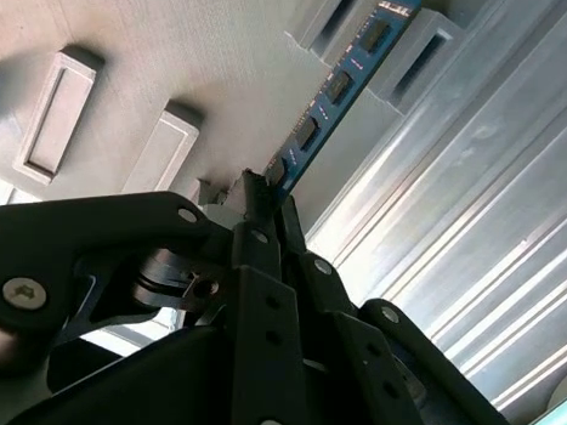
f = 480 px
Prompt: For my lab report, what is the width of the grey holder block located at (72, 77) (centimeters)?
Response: Just about 1.7 cm.

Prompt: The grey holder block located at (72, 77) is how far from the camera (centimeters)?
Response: Its depth is about 19.4 cm.

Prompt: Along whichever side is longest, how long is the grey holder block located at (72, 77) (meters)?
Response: I'd guess 0.061 m.

